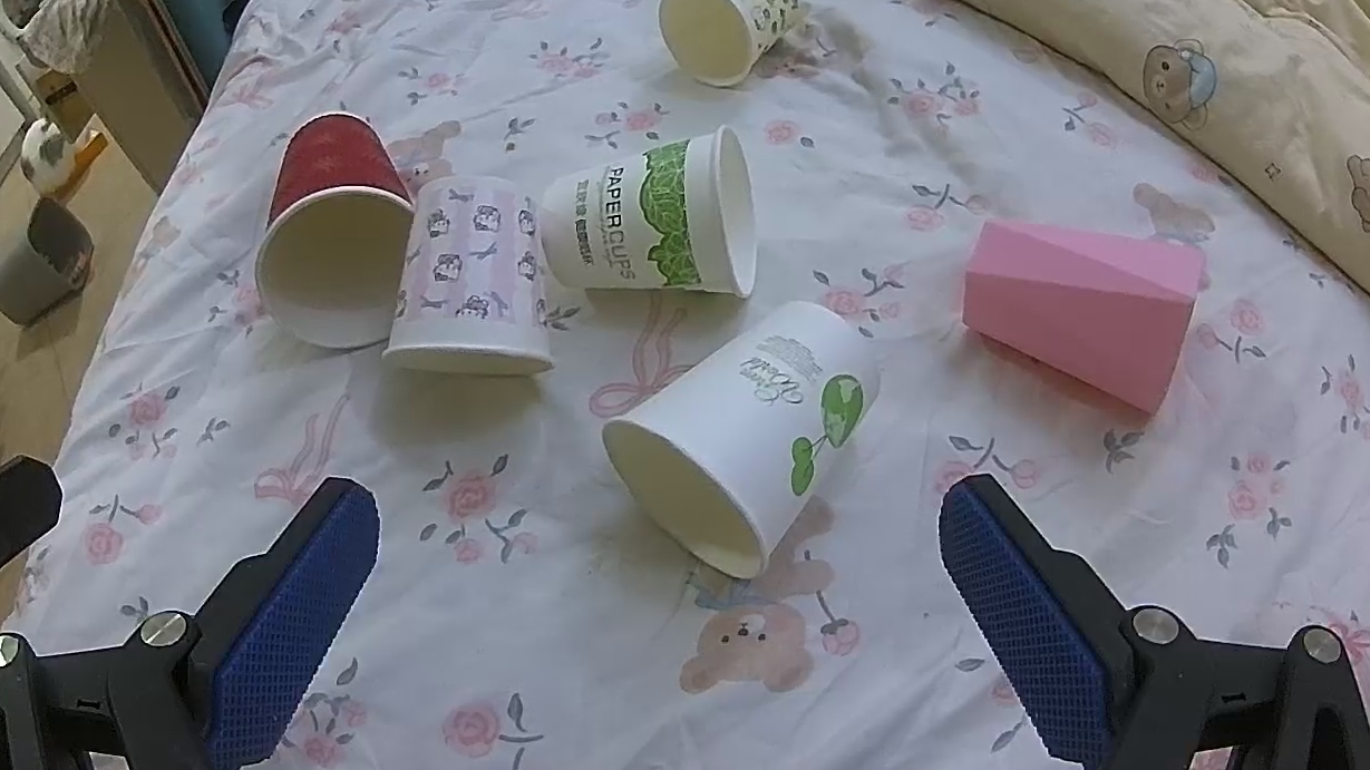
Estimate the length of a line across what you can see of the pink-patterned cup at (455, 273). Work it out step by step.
Physical span: about 5.6 cm
Opposite edges: (404, 272), (544, 277)
Span in the image = sqrt((544 - 404)^2 + (277 - 272)^2) = 140 px
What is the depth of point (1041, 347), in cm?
25.1
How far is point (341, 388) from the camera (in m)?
0.303
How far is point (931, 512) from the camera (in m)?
0.235
